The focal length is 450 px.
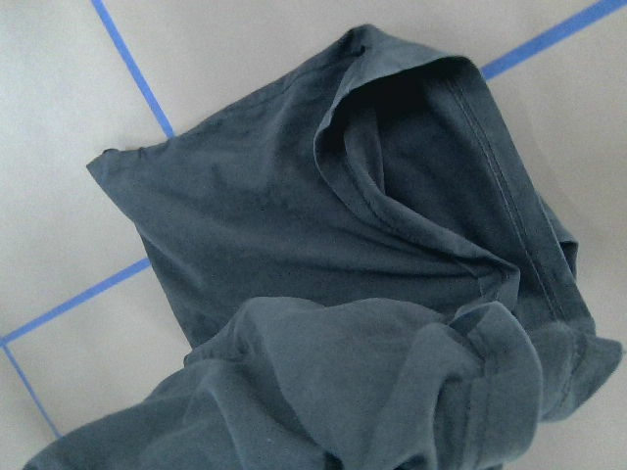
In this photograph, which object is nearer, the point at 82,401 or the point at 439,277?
the point at 439,277

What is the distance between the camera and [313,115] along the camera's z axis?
0.340 m

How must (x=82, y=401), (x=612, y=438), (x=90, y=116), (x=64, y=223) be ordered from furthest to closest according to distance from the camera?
(x=82, y=401)
(x=64, y=223)
(x=90, y=116)
(x=612, y=438)

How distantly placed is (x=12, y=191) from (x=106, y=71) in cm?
19.3

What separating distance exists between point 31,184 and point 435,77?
42.3 centimetres

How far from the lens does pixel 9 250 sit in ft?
1.708

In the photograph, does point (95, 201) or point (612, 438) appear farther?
point (95, 201)

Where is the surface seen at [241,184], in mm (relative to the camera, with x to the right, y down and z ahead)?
(-63, -42, 387)

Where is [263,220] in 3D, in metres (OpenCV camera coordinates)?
(-0.044, -0.011, 0.387)

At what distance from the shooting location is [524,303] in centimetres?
31.5

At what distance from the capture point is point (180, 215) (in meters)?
0.419

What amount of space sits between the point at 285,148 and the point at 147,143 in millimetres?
141

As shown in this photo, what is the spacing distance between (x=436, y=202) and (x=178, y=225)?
0.236m

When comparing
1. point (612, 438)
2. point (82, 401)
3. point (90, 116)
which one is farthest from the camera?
point (82, 401)

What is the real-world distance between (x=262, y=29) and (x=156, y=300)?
0.910ft

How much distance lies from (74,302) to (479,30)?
0.478m

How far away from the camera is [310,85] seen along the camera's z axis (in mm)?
337

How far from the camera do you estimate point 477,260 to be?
31.6cm

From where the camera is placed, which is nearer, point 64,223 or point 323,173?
point 323,173

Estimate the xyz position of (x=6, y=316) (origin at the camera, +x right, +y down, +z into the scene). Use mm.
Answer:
(-380, 103, 555)

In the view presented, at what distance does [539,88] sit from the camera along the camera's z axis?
0.296m

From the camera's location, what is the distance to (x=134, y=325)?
480 millimetres

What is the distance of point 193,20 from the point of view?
36.6 cm
